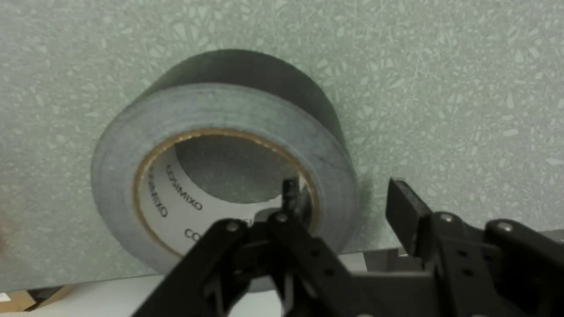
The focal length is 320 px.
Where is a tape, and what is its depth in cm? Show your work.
Pixel: (230, 128)
Edges: (91, 174), (344, 143)
Apparent span = √((344 - 91)² + (174 - 143)²) = 255 px
Actual span ≈ 10.7 cm
Depth = focal length · actual span / apparent span = 320 · 10.7 / 255 = 13.4 cm
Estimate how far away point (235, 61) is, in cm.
13.9
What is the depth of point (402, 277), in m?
0.095
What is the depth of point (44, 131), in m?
0.184
